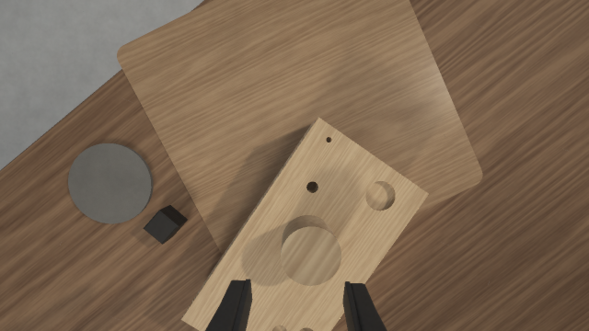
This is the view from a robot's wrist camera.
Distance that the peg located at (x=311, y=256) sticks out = 3.0 centimeters
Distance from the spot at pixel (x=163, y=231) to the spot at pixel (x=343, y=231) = 17.4 centimeters
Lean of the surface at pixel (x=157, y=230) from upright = 90°
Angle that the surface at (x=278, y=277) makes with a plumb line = 90°
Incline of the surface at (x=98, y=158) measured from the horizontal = 0°
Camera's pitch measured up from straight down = 4°
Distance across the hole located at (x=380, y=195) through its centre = 2.6 centimeters
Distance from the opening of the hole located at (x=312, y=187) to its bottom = 1.6 centimeters
